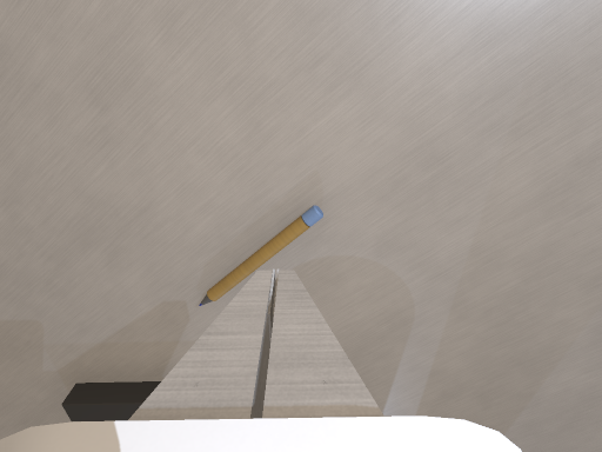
**In this image, is point (167, 333) over 40 cm away from the camera? True or false?**
False

**In this image, is the pen located at (263, 253) over 13 cm away from the camera? True or false?**
True

**In this image, is point (187, 8) over 40 cm away from the camera? True or false?**
False

**In this image, is point (164, 138) over 10 cm away from the camera? True or false?**
True

**In this image, is point (441, 58) over 10 cm away from the camera? True or false?**
True

**In this image, is point (546, 440) over 57 cm away from the camera? True or false?**
False

**Would you say point (566, 11) is behind point (513, 215), depth-wise, from the camera's view? True or false?**
False

**Estimate the real-world distance between point (441, 58) and point (513, 215). Answer in cm. Use a full sentence.**
The actual distance between point (441, 58) and point (513, 215) is close to 11.5 cm.

